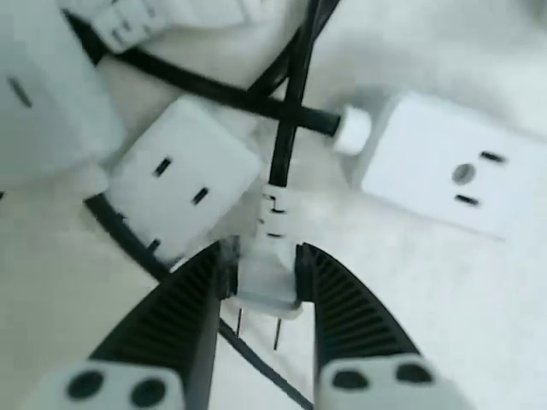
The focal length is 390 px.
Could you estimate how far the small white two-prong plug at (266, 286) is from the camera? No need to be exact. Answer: 121 millimeters
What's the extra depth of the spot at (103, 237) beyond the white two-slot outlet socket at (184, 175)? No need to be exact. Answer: 22 millimeters
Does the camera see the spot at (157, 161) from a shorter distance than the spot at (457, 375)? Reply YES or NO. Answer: YES
